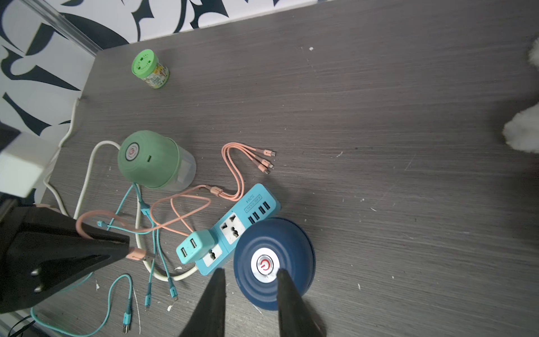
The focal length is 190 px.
Cropping steadily from the left border, which object starts losing pixels first: the blue power strip seen at (259,206) or the green jar seen at (148,69)?
the green jar
Between the claim that the green jar seen at (148,69) is further left than the blue power strip seen at (259,206) and the claim that the blue power strip seen at (259,206) is further left than the green jar seen at (148,69), which is mistaken, the second claim or the first claim?
the second claim
Suppose you skip the blue power strip seen at (259,206) except when it is nearer the camera than the green jar seen at (148,69). Do you skip the blue power strip seen at (259,206)?
no
To retreat from the mint green grinder seen at (156,164), should a gripper at the image's centre head left or right in the picture?
right
If y increases upward from the bottom of the image, is the y of the blue power strip seen at (259,206) minus the y of the green jar seen at (148,69) negative or positive?
negative
Assuming the mint green grinder seen at (156,164) and the green jar seen at (148,69) were identical in real size, which would cover fewer pixels, the green jar seen at (148,69) or the mint green grinder seen at (156,164)?
the green jar
